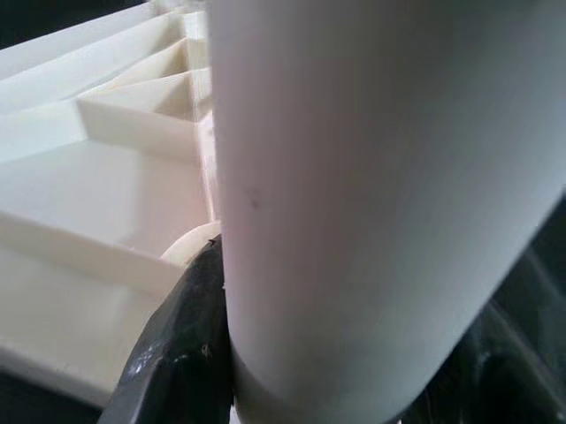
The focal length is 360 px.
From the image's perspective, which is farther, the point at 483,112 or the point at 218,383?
the point at 218,383

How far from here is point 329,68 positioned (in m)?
0.041

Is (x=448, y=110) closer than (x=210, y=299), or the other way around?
(x=448, y=110)

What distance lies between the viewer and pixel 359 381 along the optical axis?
0.055 metres

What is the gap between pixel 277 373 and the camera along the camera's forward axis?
0.057 meters

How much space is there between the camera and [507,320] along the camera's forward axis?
0.199 feet

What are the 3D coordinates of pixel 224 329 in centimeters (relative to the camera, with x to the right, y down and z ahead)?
(-1.0, 2.1, 6.2)

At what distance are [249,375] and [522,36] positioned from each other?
6.1 cm

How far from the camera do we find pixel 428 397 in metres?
0.061

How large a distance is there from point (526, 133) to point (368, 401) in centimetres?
4.6

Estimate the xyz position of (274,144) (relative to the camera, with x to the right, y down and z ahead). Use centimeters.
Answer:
(-0.1, -0.9, 4.8)

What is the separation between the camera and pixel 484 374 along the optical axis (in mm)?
57

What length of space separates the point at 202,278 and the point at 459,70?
53 millimetres

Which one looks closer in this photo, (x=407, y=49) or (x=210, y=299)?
(x=407, y=49)

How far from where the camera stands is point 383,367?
0.177 ft

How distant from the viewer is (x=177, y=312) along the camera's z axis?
6.1cm

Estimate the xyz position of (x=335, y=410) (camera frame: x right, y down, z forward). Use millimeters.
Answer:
(9, 33, 59)

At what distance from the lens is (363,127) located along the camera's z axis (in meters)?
0.043
